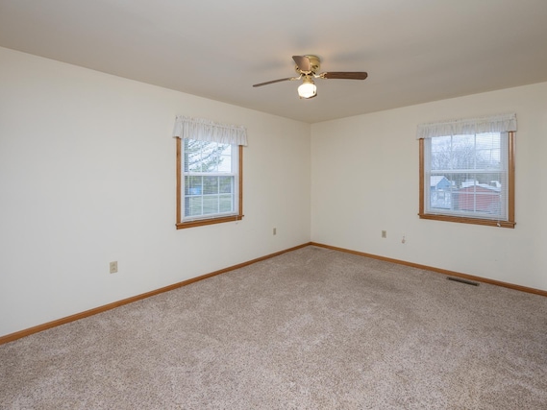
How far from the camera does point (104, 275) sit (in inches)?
114

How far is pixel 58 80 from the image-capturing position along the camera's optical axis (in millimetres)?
2548

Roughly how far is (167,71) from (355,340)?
10.1 ft

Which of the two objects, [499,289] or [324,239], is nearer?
[499,289]

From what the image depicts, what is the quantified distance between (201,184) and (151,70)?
1.48 m

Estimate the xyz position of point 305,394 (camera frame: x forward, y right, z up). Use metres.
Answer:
(1.75, 0.20, -1.19)

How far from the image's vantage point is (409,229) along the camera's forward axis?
4.30 m

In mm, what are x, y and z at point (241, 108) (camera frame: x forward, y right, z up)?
(4181, -475, 1453)

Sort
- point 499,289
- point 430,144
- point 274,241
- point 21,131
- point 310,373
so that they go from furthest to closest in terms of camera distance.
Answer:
point 274,241 → point 430,144 → point 499,289 → point 21,131 → point 310,373

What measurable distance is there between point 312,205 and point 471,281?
2795 mm

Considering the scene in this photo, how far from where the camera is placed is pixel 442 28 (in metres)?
2.03

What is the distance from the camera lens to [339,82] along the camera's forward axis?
10.0 ft

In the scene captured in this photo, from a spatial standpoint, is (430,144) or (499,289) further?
(430,144)

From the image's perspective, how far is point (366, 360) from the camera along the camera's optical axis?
2074mm

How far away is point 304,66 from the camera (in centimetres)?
214

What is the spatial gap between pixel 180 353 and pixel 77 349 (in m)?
0.85

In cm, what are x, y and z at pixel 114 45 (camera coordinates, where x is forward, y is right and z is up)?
(227, -129, 130)

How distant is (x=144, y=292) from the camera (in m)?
3.21

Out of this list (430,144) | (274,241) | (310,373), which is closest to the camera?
(310,373)

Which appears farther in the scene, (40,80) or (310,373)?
(40,80)

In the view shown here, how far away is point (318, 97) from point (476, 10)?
196cm

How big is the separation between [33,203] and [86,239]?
540 mm

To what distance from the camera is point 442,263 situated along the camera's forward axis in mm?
3994
